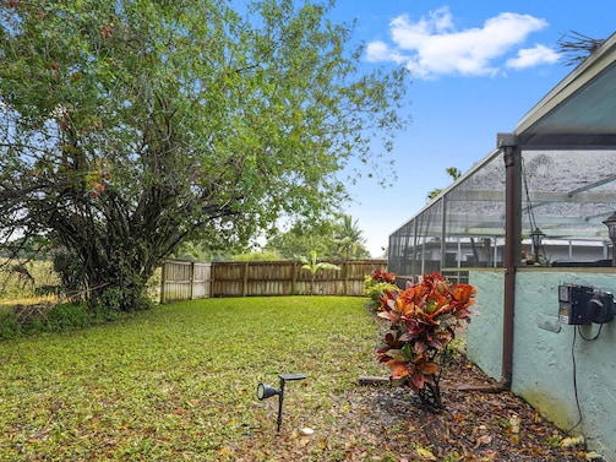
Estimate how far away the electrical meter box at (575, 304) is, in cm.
226.8
